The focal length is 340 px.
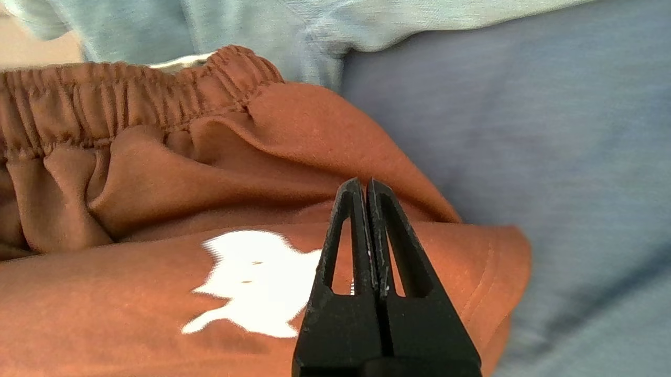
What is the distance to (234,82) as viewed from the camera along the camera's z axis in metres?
0.177

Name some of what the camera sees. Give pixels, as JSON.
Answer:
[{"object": "brown shorts", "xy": [157, 294]}]
